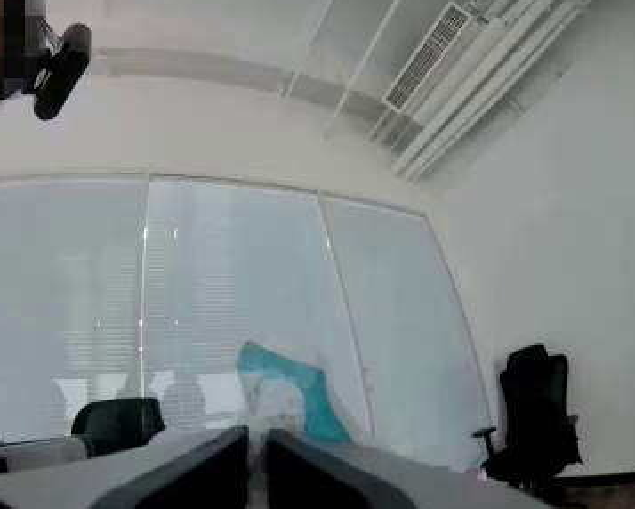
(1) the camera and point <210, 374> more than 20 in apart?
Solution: Yes.
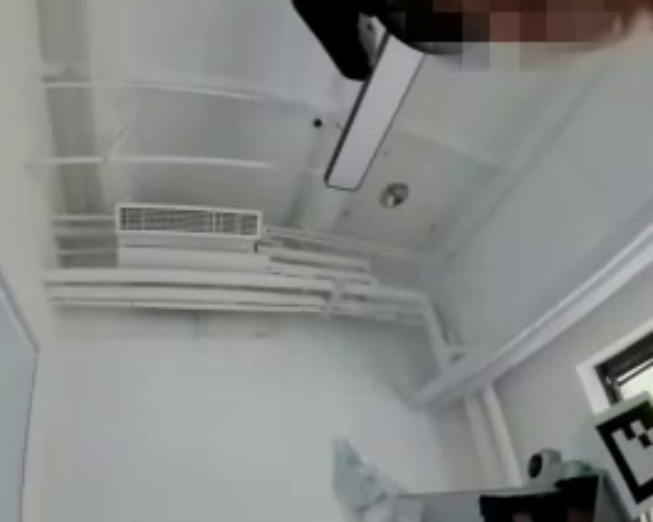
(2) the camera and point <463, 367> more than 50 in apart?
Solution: Yes.
